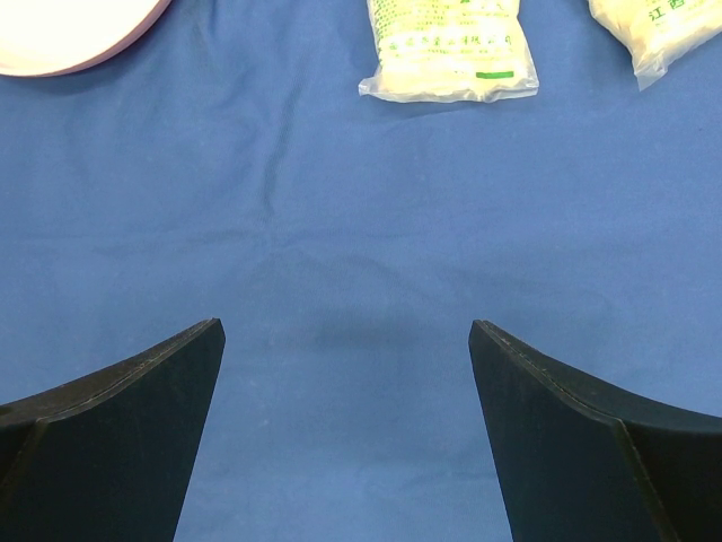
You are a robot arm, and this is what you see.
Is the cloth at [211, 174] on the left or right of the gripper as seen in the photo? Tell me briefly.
The cloth is positioned to the gripper's left.

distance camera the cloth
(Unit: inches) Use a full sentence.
The camera sees the cloth at a depth of 10.0 inches.

